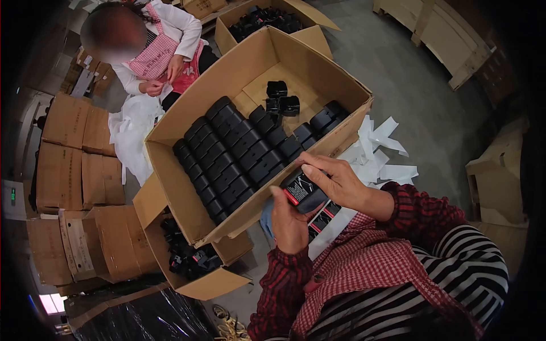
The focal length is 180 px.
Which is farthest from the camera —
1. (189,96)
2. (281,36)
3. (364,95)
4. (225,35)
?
(225,35)

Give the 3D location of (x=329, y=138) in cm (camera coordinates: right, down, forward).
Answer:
(15.5, -9.0, 41.9)

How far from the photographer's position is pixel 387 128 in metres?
0.748

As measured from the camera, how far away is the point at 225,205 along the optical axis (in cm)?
62.6

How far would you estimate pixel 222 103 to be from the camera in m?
0.701

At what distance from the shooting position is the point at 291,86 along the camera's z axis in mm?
679

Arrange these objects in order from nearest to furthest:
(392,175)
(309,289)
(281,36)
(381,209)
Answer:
(381,209) < (309,289) < (281,36) < (392,175)

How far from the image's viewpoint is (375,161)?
0.770 m

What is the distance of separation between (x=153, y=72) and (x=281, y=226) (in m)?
0.842

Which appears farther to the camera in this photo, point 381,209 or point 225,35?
point 225,35

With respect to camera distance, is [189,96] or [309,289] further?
[189,96]

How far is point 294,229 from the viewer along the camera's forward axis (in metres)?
0.269

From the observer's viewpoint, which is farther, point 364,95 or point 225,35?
point 225,35

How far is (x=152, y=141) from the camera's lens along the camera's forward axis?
611 millimetres

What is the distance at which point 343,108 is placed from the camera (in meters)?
0.559

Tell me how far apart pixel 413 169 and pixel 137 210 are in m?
1.640

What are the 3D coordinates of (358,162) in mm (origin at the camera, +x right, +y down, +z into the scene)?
(450, -56, 793)

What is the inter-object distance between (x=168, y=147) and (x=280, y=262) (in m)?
0.711

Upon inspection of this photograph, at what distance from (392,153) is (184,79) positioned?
1.099 m

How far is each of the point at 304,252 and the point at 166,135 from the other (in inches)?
27.34

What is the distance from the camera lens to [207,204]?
25.58 inches

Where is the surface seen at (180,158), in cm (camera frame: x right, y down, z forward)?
(-39.6, -7.1, 71.6)

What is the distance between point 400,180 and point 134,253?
1.685 m
